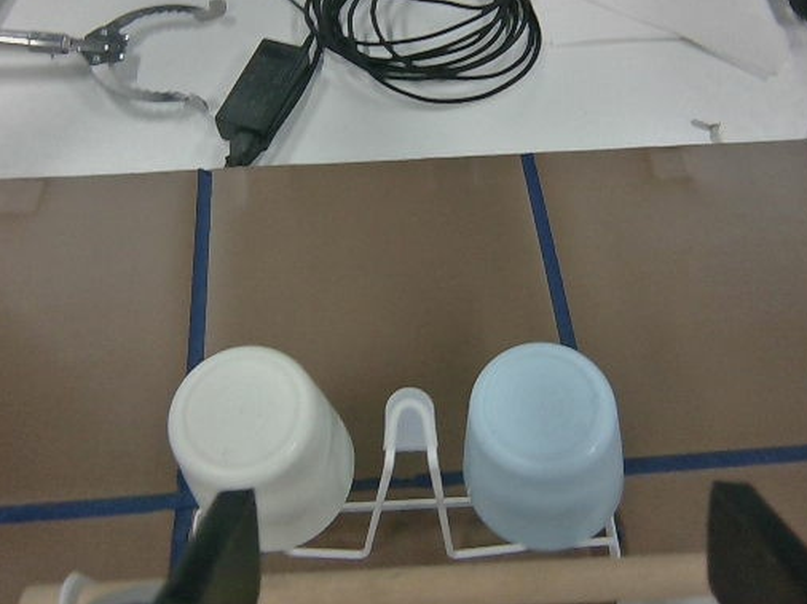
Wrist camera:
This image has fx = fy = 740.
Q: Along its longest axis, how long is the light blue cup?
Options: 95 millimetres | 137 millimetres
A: 95 millimetres
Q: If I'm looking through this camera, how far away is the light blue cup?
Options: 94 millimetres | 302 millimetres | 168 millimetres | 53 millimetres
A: 302 millimetres
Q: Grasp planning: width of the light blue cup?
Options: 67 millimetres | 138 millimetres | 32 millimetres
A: 67 millimetres
